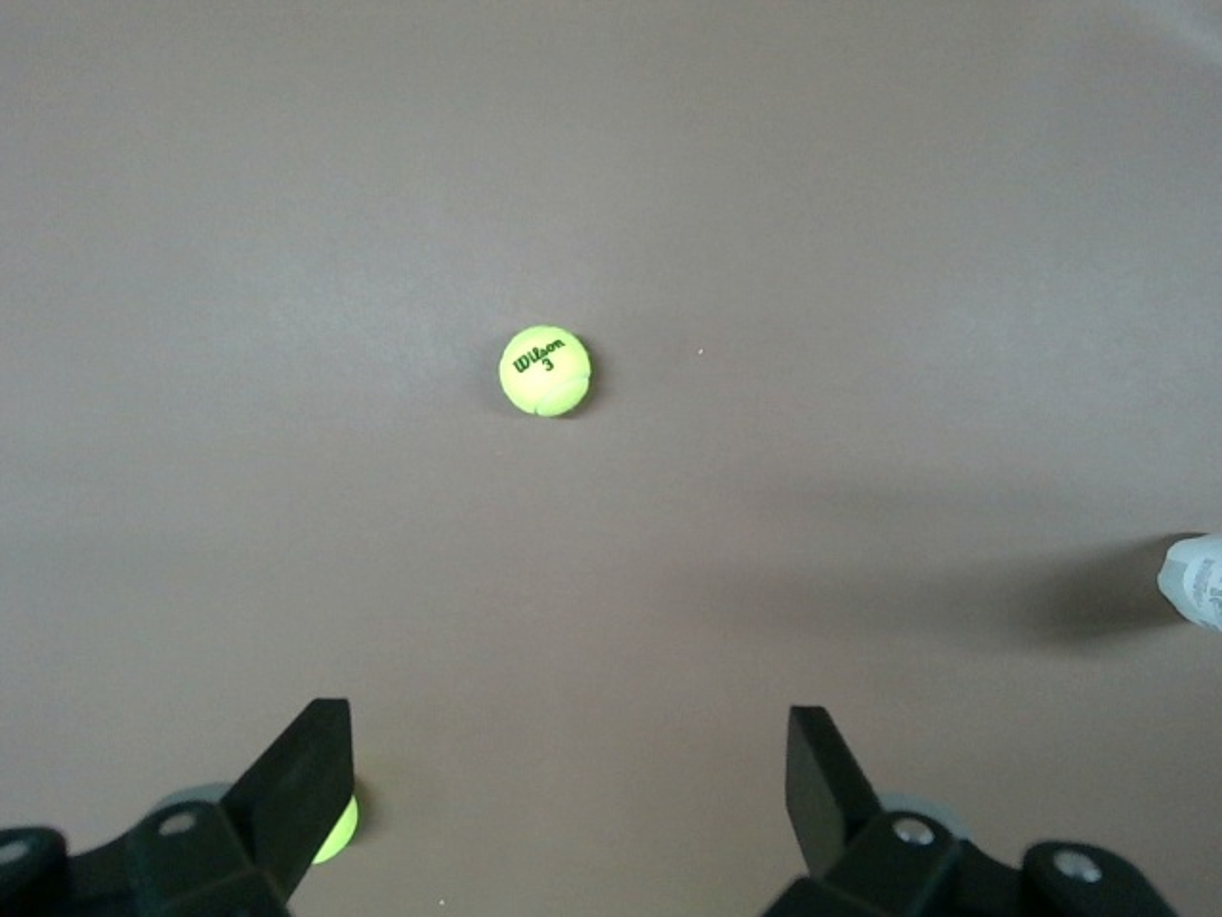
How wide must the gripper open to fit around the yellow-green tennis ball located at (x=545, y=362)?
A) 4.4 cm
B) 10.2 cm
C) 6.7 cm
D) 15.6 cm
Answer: C)
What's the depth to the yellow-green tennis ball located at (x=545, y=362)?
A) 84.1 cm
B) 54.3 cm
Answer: B)
